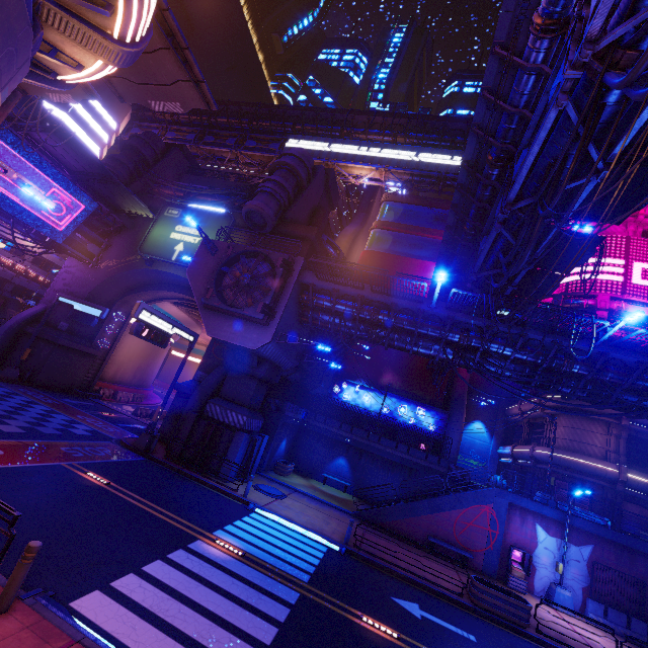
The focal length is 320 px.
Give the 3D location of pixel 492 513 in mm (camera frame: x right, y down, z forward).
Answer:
(10016, 11279, 19250)

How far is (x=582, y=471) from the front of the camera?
24.1 m

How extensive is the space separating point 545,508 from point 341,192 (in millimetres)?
49901

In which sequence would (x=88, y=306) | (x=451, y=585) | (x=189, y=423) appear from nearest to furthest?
(x=451, y=585), (x=189, y=423), (x=88, y=306)

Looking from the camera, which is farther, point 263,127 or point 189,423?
point 263,127

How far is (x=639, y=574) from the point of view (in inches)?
684

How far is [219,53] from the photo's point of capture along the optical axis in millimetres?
72625

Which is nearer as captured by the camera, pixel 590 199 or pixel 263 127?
pixel 590 199

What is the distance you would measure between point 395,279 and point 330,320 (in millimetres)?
22330

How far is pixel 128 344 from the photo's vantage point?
34562mm

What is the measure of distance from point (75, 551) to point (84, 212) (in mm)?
26460

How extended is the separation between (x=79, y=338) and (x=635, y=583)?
41685 mm

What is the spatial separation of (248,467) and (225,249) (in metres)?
13.7

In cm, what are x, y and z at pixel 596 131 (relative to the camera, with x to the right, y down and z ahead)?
(724, -512, 859)

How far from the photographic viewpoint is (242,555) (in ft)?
35.8

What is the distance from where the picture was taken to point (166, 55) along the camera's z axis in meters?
9.10

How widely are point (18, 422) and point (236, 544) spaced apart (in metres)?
13.1

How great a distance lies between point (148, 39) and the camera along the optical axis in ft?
15.9

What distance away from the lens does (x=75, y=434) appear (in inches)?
685

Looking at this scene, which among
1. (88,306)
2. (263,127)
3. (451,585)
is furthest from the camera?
(263,127)

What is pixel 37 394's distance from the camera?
23.5 metres

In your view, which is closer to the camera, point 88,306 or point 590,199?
point 590,199

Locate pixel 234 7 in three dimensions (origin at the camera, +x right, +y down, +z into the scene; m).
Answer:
(-19.51, -68.91, 70.56)
